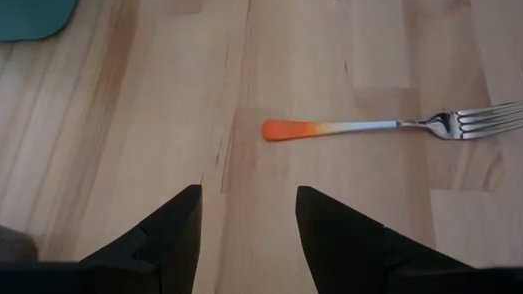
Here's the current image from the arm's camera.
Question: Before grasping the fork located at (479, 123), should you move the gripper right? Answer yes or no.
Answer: yes

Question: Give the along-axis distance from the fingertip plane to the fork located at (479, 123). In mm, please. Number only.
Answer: 119

